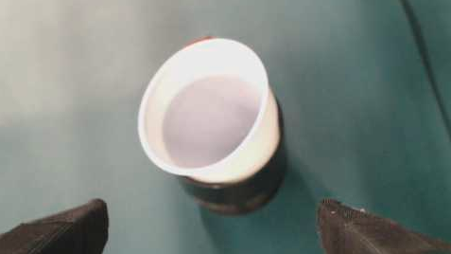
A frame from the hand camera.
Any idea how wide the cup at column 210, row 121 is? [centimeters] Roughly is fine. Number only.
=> 7
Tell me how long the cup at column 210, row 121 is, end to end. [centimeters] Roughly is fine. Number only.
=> 11
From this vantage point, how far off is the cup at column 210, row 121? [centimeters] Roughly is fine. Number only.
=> 36
